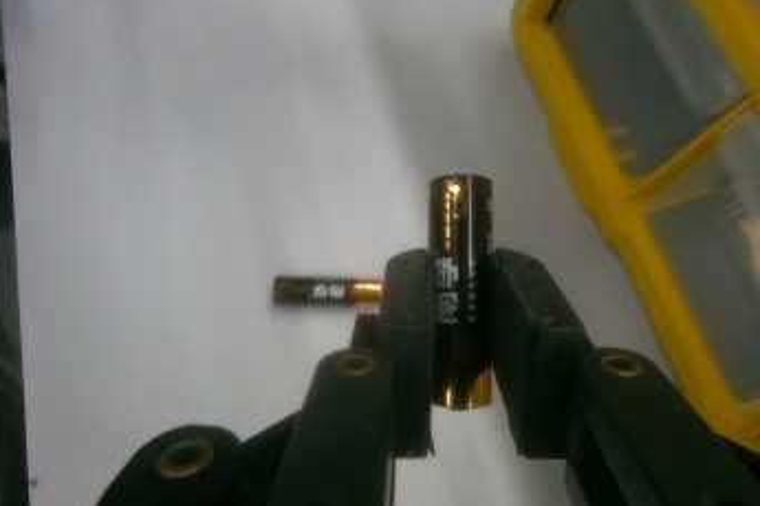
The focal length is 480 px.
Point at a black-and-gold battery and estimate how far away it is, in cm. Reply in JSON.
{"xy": [459, 192], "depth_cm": 9.7}
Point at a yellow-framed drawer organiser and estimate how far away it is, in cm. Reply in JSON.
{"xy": [710, 89], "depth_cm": 18.0}
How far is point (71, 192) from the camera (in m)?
0.223
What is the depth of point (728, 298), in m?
0.211
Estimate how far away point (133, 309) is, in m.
0.210
